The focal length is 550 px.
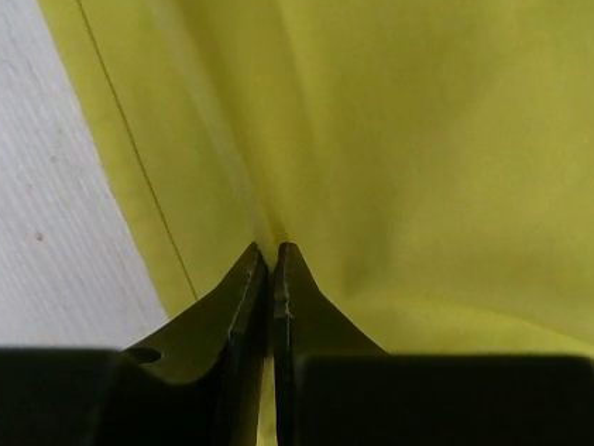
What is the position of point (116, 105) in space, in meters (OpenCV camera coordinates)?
(-0.049, -0.032, 0.149)

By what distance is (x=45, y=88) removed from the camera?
6.05 inches

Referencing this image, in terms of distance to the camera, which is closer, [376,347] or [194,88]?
[376,347]

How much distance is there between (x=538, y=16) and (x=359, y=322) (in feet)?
0.312

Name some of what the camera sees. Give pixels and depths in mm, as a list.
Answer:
- yellow cloth (480, 89): 132 mm

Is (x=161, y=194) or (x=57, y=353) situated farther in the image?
(x=161, y=194)

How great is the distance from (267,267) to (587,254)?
0.084 m

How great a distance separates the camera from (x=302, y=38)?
5.24 inches

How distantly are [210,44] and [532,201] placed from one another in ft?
0.297

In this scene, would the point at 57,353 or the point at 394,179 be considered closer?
the point at 57,353

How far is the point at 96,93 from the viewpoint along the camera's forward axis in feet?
0.490

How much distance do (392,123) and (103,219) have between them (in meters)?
0.092

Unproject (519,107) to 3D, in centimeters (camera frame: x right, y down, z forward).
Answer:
(5.4, -2.8, 13.2)

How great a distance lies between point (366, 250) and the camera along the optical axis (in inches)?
6.09

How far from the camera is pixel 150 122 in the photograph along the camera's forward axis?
149mm

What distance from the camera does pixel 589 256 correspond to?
5.69 inches

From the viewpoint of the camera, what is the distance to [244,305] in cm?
10.1

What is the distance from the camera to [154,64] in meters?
0.141
